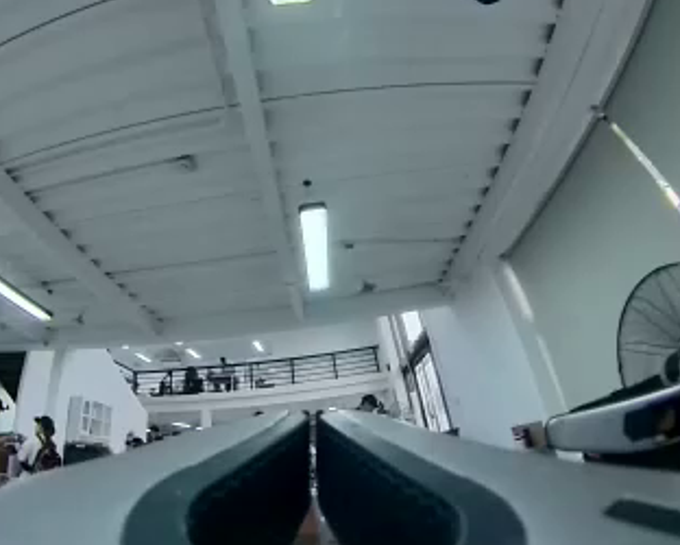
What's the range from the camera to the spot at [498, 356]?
About 132.9 inches
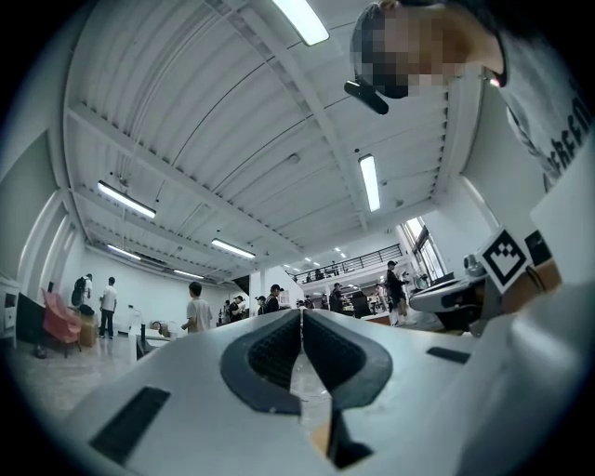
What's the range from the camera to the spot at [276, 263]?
About 169.2 inches
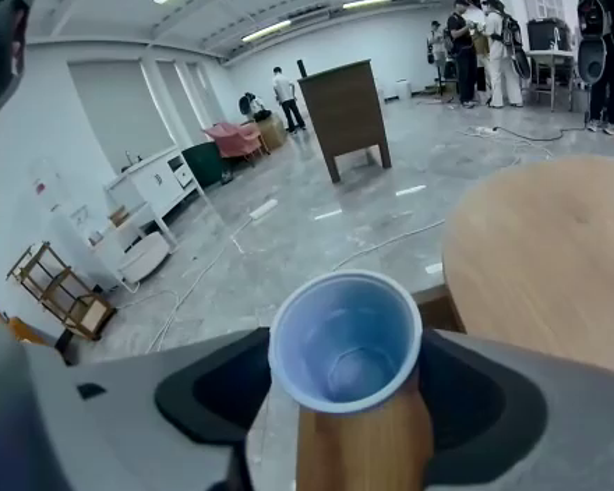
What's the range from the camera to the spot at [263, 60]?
About 175.5 inches
